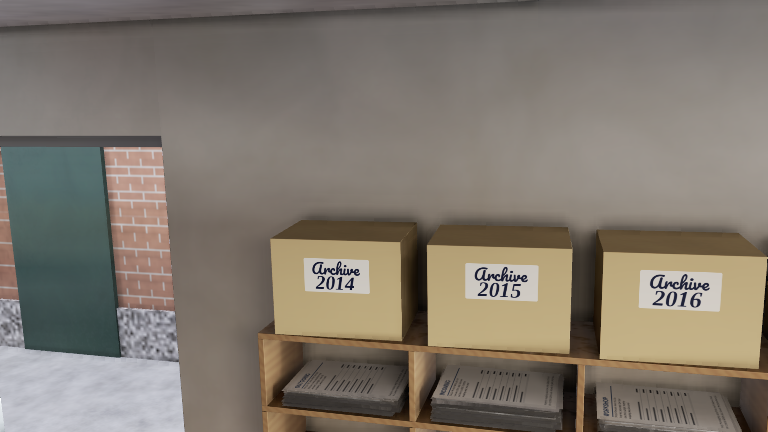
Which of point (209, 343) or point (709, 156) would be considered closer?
point (709, 156)

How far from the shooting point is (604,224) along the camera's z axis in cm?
180.5

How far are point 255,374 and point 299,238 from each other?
60.5cm

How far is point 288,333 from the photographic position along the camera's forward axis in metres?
1.81

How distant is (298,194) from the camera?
2010 mm

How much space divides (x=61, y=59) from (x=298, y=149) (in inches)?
31.18

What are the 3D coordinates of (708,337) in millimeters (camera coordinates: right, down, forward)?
(706, 264, 1551)

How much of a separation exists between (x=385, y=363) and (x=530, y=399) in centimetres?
46.6

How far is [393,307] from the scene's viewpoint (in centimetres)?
173.7

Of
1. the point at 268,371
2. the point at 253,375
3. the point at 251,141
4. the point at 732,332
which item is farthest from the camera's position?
the point at 253,375

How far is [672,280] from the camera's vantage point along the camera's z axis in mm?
1545

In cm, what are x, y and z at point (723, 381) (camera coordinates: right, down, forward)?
(85.7, 41.8, 180.0)

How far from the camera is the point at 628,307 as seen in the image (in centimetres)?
157.7

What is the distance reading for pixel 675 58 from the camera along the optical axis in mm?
1690

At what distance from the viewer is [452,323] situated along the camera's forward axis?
1.69 metres

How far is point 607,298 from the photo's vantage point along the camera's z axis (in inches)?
62.34

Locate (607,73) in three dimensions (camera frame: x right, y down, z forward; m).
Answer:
(0.544, -0.347, 1.736)

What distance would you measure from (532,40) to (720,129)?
1.621 feet

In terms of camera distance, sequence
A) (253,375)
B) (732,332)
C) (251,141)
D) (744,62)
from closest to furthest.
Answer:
(732,332), (744,62), (251,141), (253,375)

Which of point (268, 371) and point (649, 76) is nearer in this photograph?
point (649, 76)

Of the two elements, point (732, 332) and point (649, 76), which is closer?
point (732, 332)

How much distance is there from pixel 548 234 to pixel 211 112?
1.00 metres

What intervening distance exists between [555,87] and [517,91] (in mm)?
94
